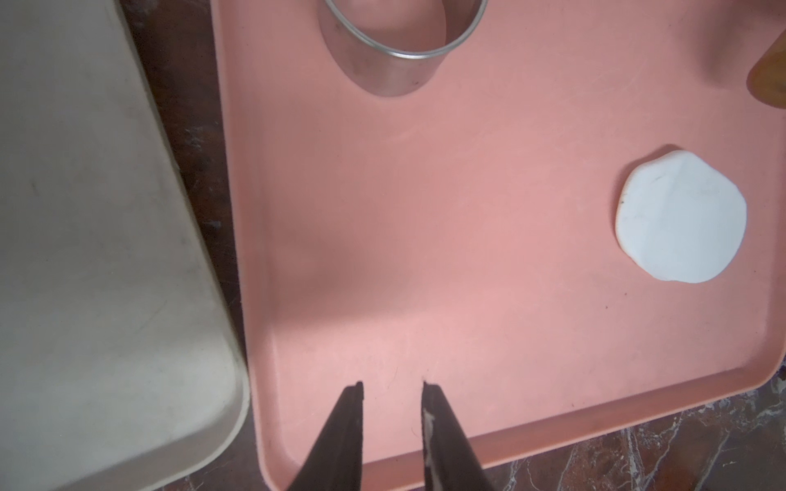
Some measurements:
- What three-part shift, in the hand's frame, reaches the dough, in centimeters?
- right 19.4 cm, up 2.5 cm, forward 11.0 cm
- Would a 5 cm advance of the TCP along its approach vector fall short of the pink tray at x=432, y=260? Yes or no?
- yes
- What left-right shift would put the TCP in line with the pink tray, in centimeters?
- right 2.2 cm
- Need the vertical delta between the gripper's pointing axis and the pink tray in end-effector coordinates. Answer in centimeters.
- up 1.3 cm
